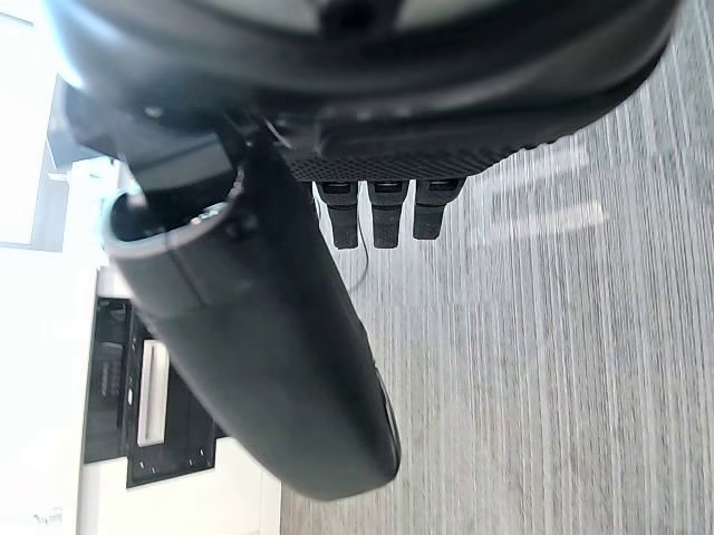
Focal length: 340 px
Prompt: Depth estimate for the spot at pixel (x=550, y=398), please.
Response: 63.2 centimeters, roughly.

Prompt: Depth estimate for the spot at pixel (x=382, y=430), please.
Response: 6.9 centimeters, roughly.

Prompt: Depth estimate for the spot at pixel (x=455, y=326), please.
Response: 81.2 centimeters, roughly.

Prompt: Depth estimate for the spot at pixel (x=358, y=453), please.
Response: 6.6 centimeters, roughly.

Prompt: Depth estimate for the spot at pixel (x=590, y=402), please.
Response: 57.9 centimeters, roughly.

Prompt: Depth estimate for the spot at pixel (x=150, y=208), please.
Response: 5.1 centimeters, roughly.

